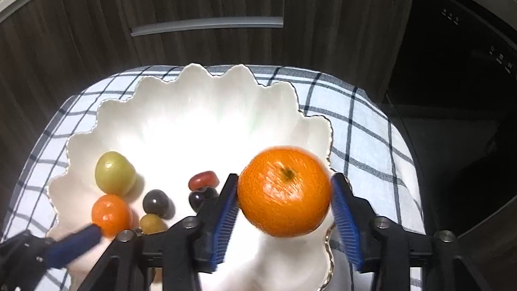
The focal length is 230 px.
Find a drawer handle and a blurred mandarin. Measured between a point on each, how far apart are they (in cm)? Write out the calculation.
Drawer handle: pixel (208, 25), depth ≈ 68.1 cm
Blurred mandarin: pixel (284, 192), depth ≈ 9.1 cm
Gap across the image ≈ 42.3 cm
Depth gap = 68.1 - 9.1 = 59.0 cm
Straight-line distance = √(gap across the image² + depth gap²) = √(42.3² + 59.0²) = 72.6 cm
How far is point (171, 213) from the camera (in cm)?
18.7
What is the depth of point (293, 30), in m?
0.701
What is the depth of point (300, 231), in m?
0.091
